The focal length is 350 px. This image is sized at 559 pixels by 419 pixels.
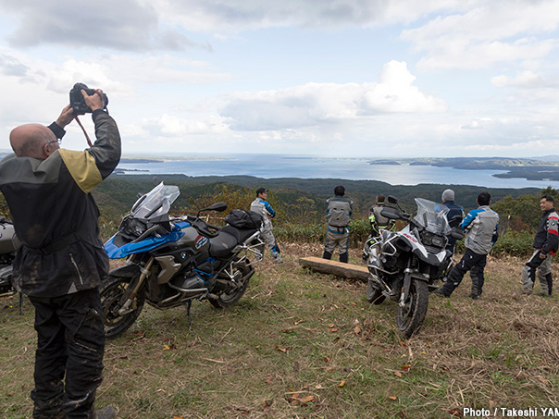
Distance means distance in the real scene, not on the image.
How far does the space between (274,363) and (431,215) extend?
9.31 ft

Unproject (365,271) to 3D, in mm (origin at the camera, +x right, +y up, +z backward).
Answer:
(1589, -1150, -6435)

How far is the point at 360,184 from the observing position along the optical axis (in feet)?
236

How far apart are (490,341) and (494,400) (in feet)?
4.03

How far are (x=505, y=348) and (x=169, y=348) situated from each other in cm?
373

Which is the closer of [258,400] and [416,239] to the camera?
[258,400]

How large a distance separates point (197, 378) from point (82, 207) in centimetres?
195

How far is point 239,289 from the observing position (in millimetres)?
5103

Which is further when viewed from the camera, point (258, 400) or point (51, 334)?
point (258, 400)

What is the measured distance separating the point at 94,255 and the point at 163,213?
127cm

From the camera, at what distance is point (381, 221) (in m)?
8.51

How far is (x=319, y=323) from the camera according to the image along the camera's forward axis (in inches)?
182

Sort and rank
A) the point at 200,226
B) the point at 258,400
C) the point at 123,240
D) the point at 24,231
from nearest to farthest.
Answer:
the point at 24,231, the point at 258,400, the point at 123,240, the point at 200,226

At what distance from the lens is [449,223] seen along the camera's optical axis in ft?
16.6

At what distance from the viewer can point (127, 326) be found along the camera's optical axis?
4.03 metres

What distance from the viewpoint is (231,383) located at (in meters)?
3.28

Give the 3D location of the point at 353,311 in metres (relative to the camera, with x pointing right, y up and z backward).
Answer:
(1.08, -1.49, -5.08)

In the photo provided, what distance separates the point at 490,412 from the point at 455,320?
1.88 metres

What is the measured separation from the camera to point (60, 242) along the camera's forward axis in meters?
2.33

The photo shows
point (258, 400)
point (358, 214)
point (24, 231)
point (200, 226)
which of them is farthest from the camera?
point (358, 214)

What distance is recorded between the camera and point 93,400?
8.26 feet

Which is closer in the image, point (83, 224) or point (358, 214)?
point (83, 224)

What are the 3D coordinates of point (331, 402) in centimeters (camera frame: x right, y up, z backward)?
(45, -167, -300)
